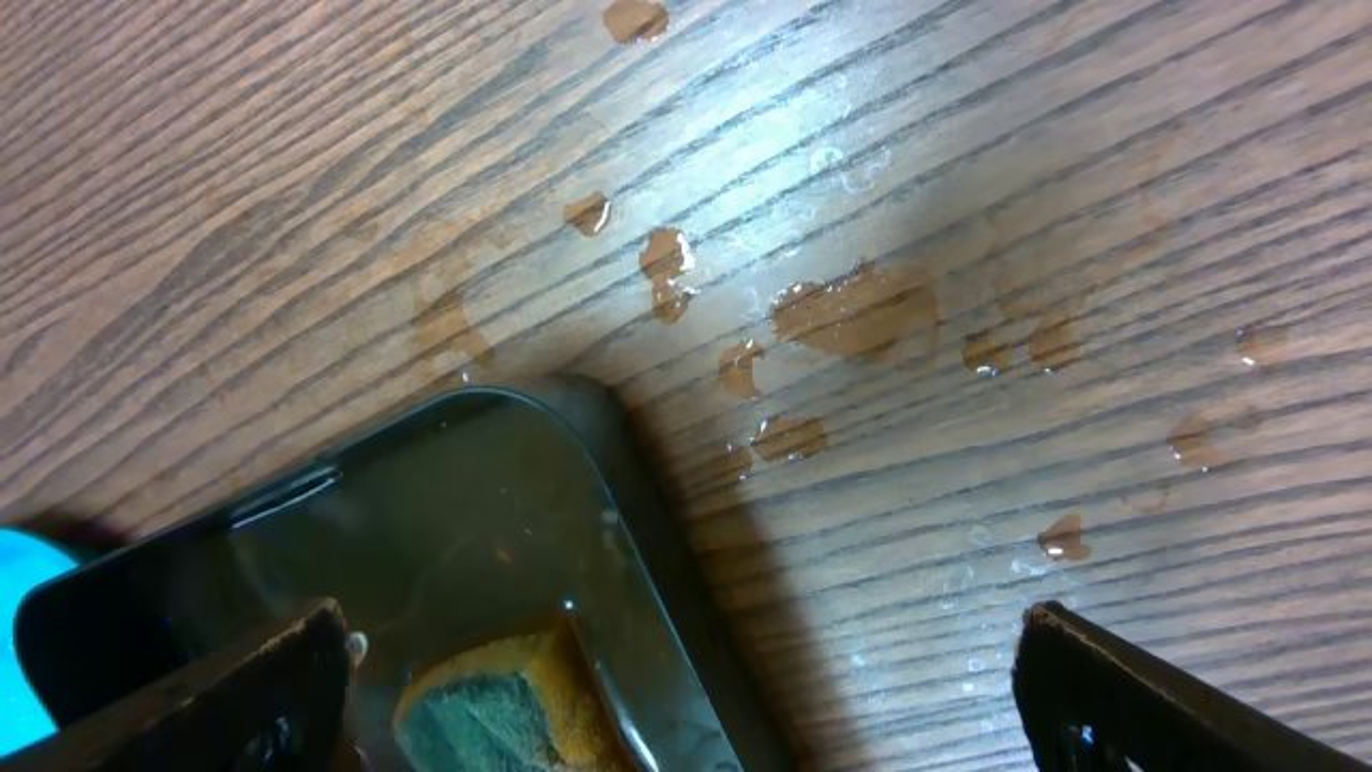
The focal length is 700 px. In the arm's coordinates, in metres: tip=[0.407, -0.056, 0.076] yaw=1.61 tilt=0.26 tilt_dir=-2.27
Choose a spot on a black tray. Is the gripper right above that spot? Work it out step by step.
Black tray: at (474, 522)
Where the gripper would land: (746, 443)
Offset right in the picture ~ -0.075 m
Offset up in the picture ~ -0.028 m
Picture right, in the arm's axes = (cos(yaw), sin(yaw)) = (cos(1.61), sin(1.61)) = (-0.039, 0.999)
Picture up, in the arm's axes = (-sin(yaw), cos(yaw)) = (-0.999, -0.039)
Move = offset right * picture right + offset up * picture up = -0.075 * (-0.039, 0.999) + (-0.028) * (-0.999, -0.039) = (0.031, -0.074) m
New position = tip + move = (0.407, -0.056) + (0.031, -0.074) = (0.438, -0.130) m
Length of the move = sqrt(0.031**2 + (-0.074)**2) = 0.080 m
Lined up (within 0.02 m)? 0.080 >= 0.02, so no
